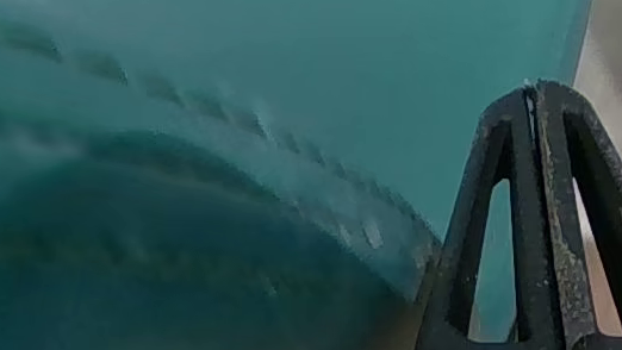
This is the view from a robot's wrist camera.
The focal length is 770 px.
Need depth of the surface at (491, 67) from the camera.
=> 26.8 centimeters
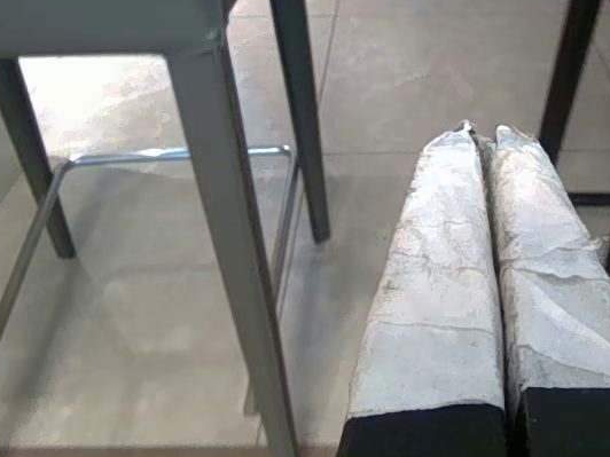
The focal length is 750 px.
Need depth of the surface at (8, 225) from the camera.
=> 133.4 centimeters
